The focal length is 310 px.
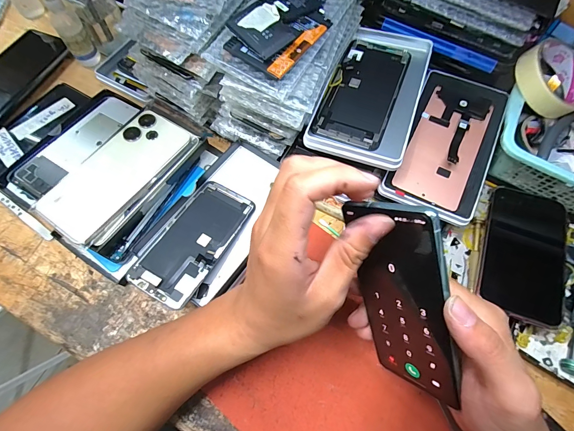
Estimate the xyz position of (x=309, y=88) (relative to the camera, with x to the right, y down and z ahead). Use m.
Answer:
(0.022, -0.123, 0.302)

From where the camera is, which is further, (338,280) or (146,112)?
(146,112)

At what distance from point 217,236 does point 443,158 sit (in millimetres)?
262

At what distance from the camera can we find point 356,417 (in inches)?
11.23

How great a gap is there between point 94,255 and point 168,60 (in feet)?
0.694

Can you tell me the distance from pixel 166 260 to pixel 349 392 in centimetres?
21.7

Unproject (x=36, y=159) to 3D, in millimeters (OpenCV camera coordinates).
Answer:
(-302, -68, 377)

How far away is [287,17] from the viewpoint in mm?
293

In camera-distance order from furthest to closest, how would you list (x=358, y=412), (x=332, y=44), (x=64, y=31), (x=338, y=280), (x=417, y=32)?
1. (x=64, y=31)
2. (x=417, y=32)
3. (x=332, y=44)
4. (x=358, y=412)
5. (x=338, y=280)

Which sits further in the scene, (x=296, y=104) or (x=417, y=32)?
(x=417, y=32)

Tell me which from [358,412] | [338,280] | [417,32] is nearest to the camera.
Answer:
[338,280]

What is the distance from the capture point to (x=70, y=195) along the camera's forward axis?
33.3 centimetres

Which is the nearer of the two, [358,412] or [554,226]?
[358,412]

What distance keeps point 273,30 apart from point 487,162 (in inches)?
10.35

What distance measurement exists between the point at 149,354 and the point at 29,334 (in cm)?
105.6

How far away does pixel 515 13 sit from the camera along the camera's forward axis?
0.313 meters

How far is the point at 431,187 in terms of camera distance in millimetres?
336

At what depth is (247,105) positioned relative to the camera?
31.3 centimetres

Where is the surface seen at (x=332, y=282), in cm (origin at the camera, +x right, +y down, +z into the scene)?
(2.8, 4.2, 19.6)

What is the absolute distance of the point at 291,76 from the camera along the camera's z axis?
0.952 ft

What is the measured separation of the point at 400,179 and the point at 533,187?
16.1 centimetres

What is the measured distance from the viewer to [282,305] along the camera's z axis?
0.636 ft

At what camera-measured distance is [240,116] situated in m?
0.351
